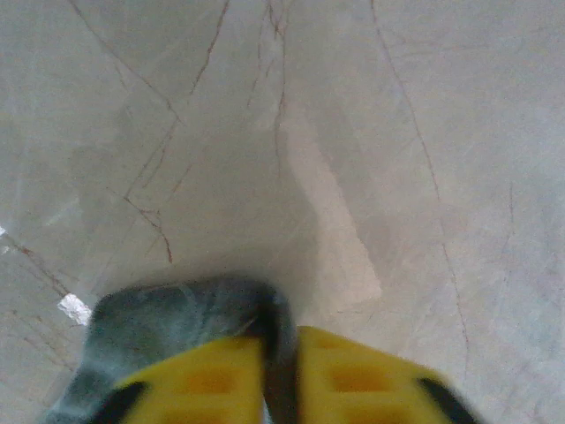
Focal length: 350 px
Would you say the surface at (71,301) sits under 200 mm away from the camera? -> Yes.
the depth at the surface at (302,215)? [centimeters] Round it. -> 8 cm, roughly.
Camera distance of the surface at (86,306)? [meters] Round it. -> Its depth is about 0.08 m.
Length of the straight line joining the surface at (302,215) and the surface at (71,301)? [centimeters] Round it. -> It's about 6 cm.
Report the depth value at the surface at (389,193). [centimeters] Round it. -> Its depth is about 9 cm.
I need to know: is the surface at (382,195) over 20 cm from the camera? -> No.
